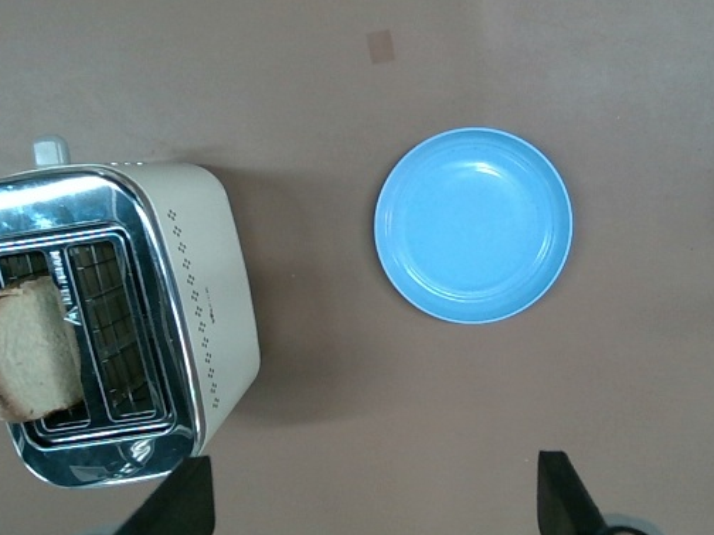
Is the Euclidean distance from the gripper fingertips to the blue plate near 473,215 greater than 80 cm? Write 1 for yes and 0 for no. 0
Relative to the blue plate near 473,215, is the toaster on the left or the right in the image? left
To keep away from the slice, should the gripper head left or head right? right
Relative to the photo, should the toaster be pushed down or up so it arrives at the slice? down
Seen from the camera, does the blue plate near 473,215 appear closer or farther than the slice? farther
